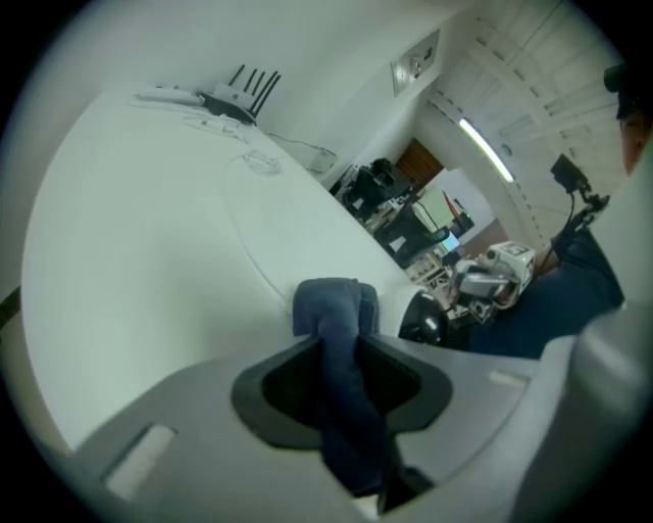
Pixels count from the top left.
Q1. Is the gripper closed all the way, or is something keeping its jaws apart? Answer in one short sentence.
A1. The gripper is not fully closed, as dark blue fabric sits between its jaws.

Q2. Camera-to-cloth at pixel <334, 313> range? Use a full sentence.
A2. The cloth at pixel <334, 313> appears at a camera distance of 10.6 centimetres.

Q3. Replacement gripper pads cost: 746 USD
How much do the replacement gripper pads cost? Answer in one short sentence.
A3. The replacement gripper pads cost 746 USD.

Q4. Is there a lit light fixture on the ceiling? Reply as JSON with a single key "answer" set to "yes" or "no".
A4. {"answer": "yes"}

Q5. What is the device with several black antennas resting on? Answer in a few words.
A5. On the white table.

